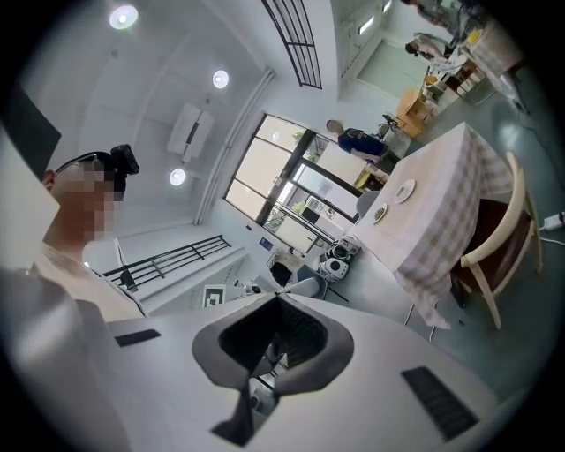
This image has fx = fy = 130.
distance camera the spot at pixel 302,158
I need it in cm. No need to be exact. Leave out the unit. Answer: 370
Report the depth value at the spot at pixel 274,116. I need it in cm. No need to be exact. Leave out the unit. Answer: 358
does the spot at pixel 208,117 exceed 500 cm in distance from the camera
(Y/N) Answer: N
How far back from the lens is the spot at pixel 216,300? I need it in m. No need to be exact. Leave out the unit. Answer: 0.18
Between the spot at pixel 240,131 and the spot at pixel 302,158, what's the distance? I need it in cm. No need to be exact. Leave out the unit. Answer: 229
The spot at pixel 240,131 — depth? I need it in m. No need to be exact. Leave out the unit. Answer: 3.74
